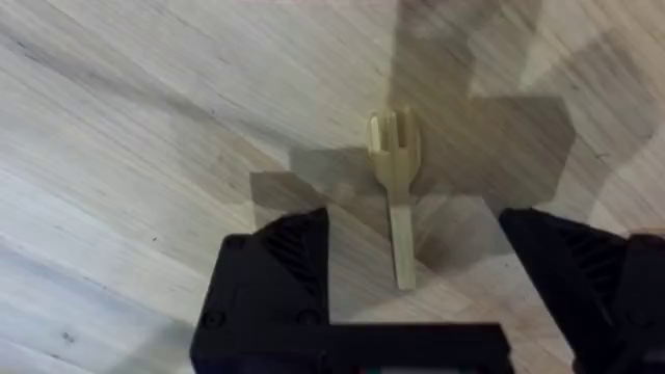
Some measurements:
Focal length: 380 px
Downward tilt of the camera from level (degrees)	59
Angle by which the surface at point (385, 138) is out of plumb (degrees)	85
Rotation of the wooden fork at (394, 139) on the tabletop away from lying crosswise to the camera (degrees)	84
